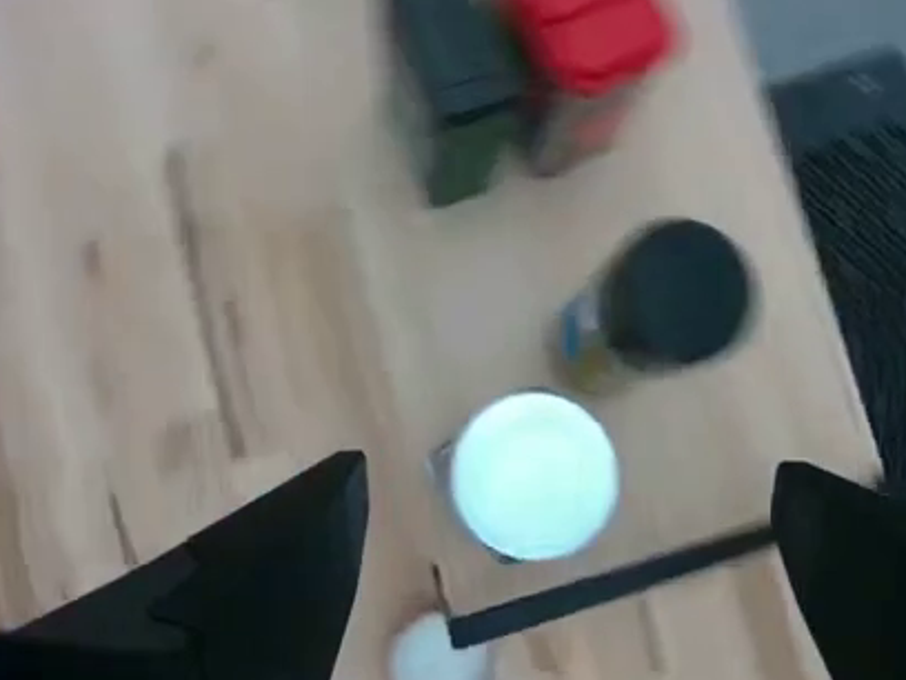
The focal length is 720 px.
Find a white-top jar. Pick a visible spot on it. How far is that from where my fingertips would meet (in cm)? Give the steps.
Where the fingertips would meet: at (577, 488), depth ≈ 10.9 cm
White-top jar: at (538, 476), depth ≈ 19.3 cm
Forward = object depth - fingertip depth = 19.3 - 10.9 = 8.4 cm
Right of the fingertips ≈ -0.2 cm
Down from the fingertips ≈ 1.1 cm
Distance = sqrt(forward^2 + right^2 + down^2) = sqrt(8.4^2 + (-0.2)^2 + 1.1^2) = 8.5 cm
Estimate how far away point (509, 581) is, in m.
0.29
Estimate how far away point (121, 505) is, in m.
0.41
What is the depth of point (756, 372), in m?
0.32
